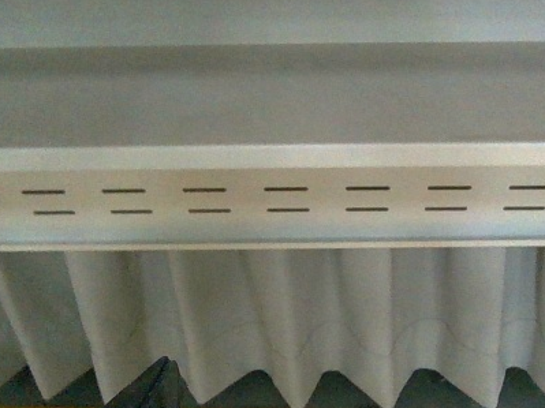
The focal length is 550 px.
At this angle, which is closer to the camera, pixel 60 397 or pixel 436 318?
pixel 436 318

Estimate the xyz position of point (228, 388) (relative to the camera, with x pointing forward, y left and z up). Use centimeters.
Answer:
(85.9, 6.9, -29.3)

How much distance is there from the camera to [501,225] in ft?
2.00

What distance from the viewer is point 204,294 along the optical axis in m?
0.75

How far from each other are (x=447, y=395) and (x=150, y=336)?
0.46 meters

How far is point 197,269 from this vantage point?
0.72 meters

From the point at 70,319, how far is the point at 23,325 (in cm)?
5.9

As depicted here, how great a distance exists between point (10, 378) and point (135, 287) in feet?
0.91

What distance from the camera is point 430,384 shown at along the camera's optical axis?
0.82 metres

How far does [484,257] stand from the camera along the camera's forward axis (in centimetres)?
66.4

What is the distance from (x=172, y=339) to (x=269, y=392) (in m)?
0.18

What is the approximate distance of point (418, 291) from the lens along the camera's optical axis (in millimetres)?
723

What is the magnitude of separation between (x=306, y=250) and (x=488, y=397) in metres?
0.33

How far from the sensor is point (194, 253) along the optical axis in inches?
27.95

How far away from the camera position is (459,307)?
725 mm

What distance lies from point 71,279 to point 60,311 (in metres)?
0.09

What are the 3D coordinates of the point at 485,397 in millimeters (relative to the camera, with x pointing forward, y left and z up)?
(679, -282, -257)

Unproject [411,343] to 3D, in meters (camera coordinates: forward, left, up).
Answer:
(0.723, -0.191, -0.192)

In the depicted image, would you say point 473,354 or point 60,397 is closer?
point 473,354

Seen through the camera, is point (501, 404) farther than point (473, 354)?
Yes

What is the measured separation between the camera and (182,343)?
0.80m
